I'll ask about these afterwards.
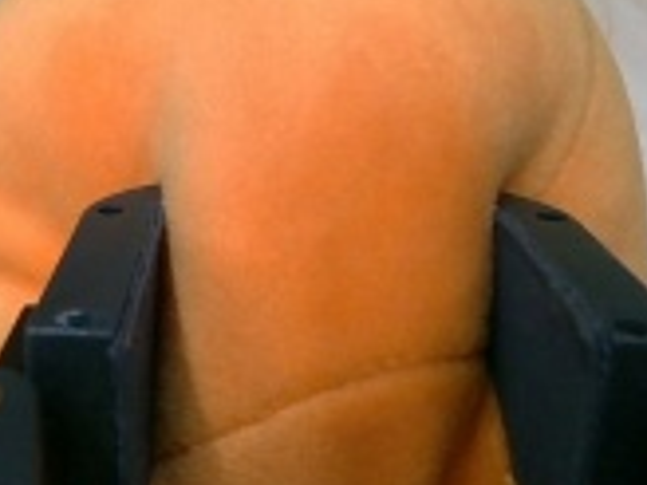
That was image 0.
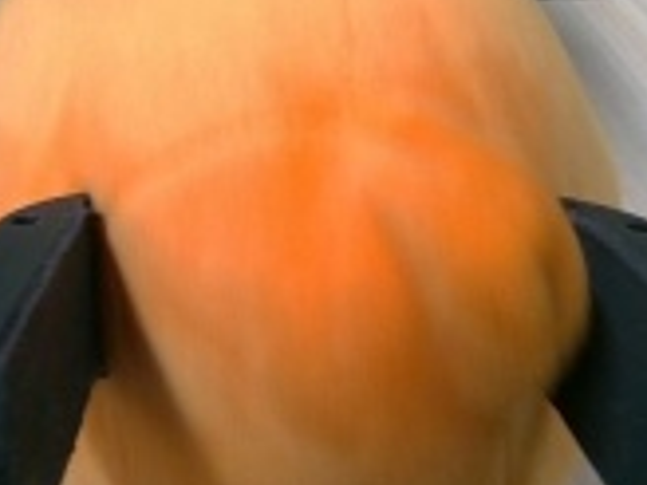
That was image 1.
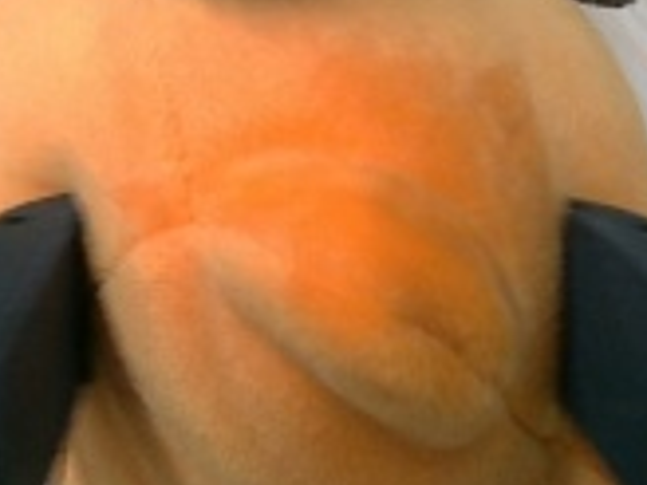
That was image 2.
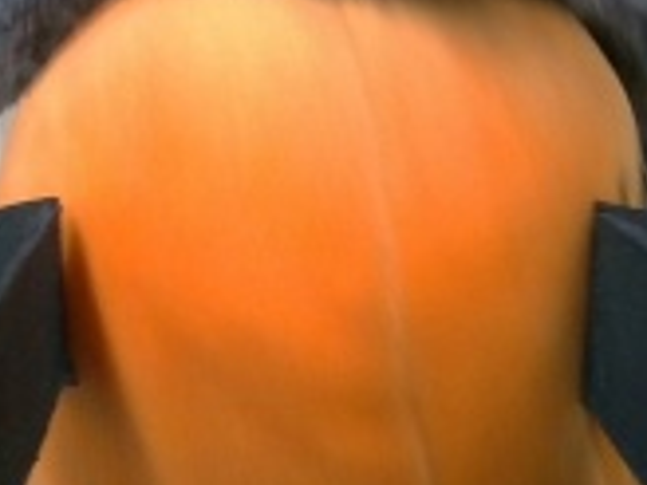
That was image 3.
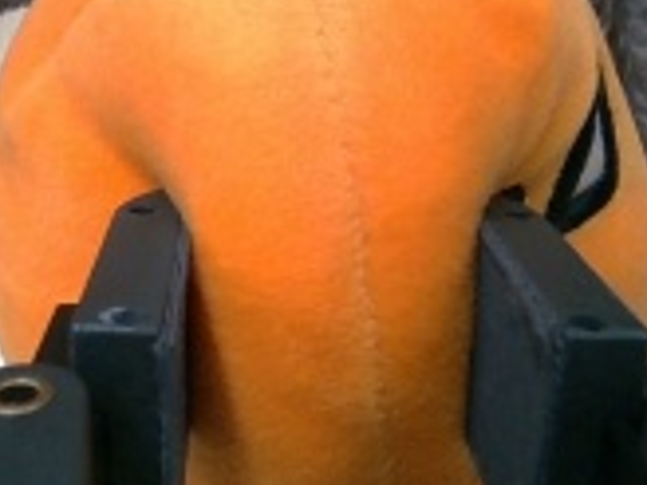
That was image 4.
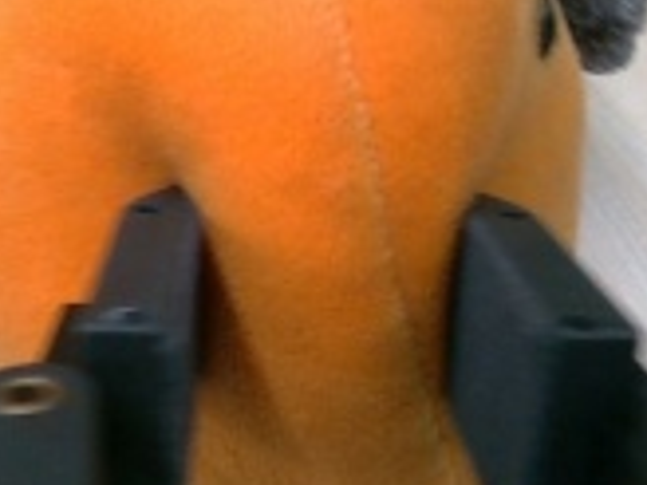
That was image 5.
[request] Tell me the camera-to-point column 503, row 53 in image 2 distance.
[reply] 9.4 cm
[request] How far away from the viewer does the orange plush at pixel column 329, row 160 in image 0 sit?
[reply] 8.5 cm
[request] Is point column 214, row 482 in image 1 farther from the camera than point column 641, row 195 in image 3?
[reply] no
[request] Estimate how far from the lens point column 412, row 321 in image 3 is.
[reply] 10.2 cm
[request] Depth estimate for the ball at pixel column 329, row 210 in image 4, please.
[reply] 8.7 cm
